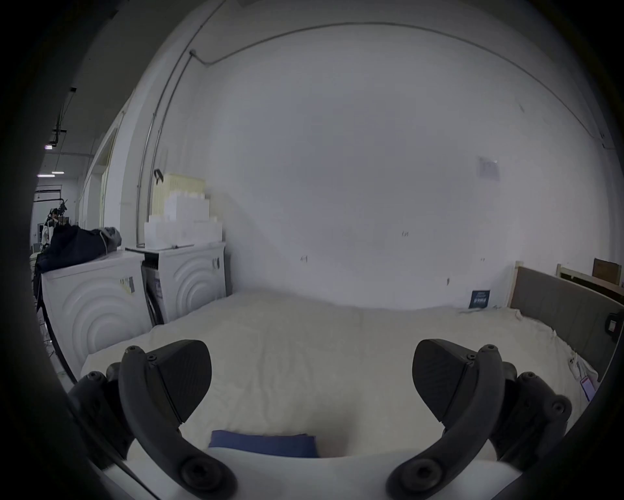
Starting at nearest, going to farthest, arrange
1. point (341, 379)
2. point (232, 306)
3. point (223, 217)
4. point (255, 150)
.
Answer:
point (341, 379) < point (232, 306) < point (255, 150) < point (223, 217)

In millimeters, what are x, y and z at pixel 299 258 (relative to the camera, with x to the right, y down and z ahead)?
(-87, 56, 1236)

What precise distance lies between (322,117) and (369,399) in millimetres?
1520

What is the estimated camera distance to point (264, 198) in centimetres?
126.2

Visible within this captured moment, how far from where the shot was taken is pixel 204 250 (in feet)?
3.49

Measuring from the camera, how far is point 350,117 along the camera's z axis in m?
1.03

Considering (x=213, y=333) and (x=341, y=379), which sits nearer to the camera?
(x=341, y=379)

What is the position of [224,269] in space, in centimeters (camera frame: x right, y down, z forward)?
(-70.9, 15.4, 137.3)

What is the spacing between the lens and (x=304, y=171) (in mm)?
1162

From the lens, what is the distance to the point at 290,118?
3.723 ft

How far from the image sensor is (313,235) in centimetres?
119.4

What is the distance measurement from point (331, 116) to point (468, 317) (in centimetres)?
156.6

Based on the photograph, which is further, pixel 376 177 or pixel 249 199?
pixel 249 199

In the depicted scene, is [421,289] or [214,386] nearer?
[214,386]

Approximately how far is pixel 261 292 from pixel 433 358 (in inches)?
50.40

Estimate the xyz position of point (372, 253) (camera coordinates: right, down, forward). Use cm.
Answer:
(37.0, 2.0, 110.7)

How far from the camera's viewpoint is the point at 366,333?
0.76m

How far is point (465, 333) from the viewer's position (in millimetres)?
637

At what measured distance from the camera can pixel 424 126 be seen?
90.2 centimetres

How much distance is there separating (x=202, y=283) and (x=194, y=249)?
0.768 feet

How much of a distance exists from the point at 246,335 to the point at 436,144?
5.058ft

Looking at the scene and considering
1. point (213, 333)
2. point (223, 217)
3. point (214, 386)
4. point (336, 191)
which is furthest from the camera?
point (223, 217)

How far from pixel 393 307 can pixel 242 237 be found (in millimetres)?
1193
